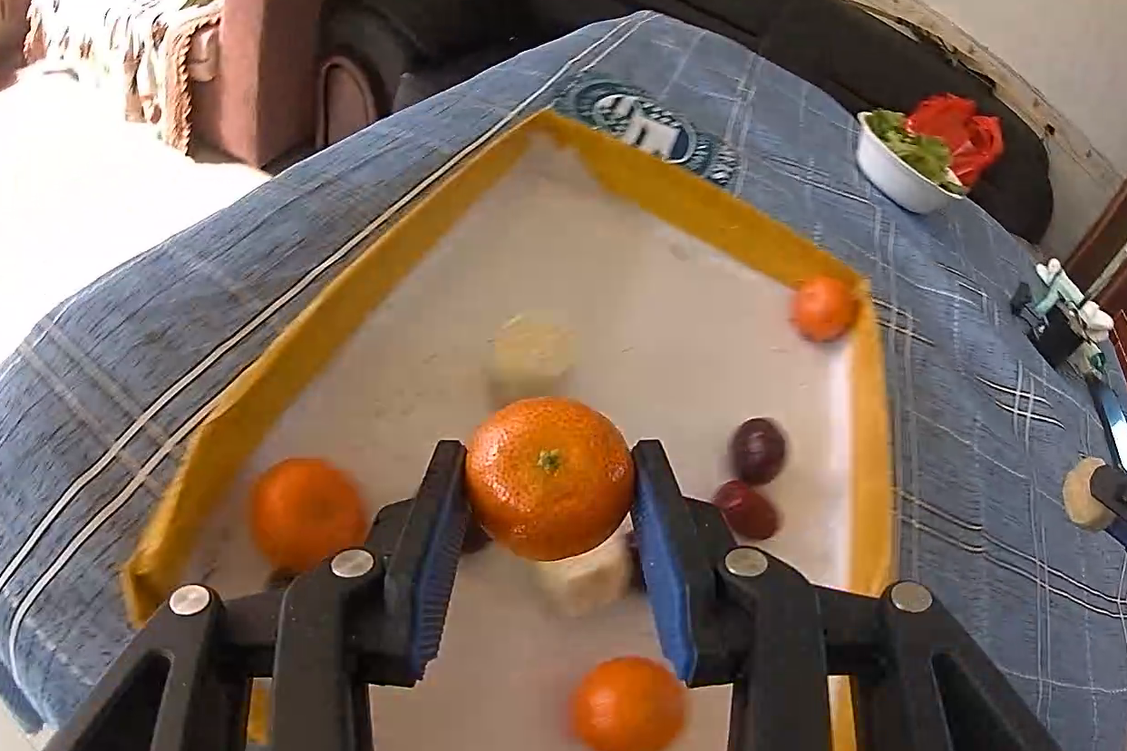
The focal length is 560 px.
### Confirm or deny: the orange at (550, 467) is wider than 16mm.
Yes

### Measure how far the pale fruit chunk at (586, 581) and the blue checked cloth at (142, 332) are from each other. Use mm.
189

